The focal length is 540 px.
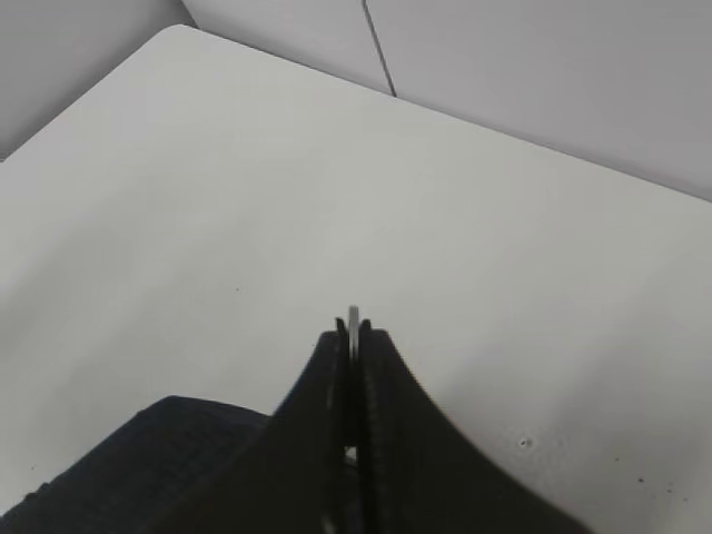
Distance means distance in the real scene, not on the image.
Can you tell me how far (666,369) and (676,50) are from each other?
0.166m

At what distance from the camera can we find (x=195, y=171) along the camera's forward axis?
21.38 inches

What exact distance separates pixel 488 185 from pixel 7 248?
1.631 ft

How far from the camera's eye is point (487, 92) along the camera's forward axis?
41.3 centimetres

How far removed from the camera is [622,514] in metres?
0.259

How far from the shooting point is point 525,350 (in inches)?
12.67

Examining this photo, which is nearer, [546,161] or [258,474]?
[258,474]

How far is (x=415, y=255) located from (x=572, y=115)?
0.465 feet

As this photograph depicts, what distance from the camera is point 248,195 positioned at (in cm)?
49.4

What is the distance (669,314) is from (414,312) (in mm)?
147

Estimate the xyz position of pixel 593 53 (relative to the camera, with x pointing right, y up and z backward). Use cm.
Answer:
(13.8, 11.3, -32.2)

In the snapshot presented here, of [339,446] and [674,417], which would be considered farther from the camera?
[674,417]

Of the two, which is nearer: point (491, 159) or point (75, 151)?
point (491, 159)

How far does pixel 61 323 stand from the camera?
0.478 metres

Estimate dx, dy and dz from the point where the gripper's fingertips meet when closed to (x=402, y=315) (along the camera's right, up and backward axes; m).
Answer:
(0.030, -0.021, -0.244)

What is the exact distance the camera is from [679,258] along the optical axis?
0.323 meters

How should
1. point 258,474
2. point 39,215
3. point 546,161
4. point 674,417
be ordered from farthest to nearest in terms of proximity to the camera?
point 39,215 → point 546,161 → point 674,417 → point 258,474

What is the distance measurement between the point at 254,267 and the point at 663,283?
287mm

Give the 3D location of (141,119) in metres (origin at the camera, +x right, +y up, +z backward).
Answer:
(-0.253, 0.148, -0.641)

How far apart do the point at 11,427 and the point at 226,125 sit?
0.333 meters

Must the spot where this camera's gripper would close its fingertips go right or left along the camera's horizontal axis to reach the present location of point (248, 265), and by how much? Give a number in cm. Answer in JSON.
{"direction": "left", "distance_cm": 8.8}

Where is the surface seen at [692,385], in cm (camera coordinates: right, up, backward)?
(17.1, -7.1, -28.2)

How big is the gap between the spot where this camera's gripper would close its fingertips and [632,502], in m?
0.214

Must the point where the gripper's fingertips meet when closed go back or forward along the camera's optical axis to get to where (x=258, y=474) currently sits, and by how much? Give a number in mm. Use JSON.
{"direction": "back", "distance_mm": 53}

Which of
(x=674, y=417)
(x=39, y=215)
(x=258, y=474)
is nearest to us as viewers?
(x=258, y=474)

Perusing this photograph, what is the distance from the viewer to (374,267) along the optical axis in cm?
39.7

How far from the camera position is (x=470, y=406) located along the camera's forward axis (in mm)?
314
